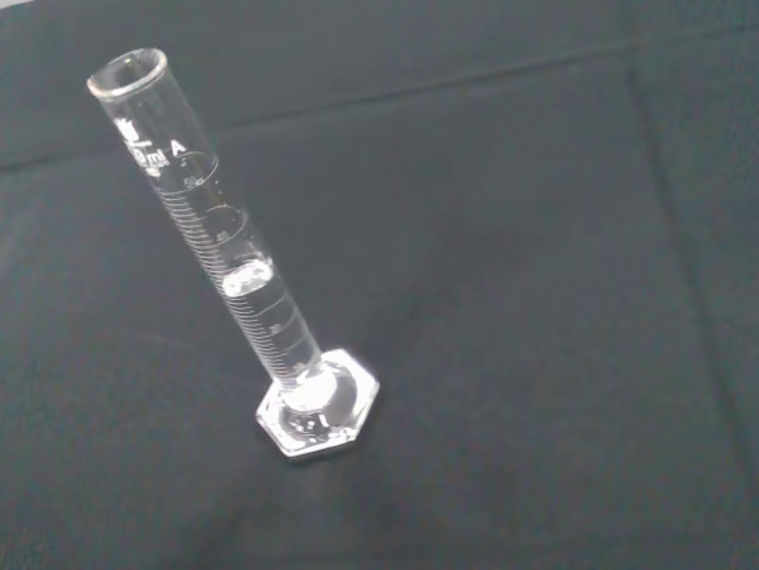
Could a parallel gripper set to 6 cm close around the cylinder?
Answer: yes
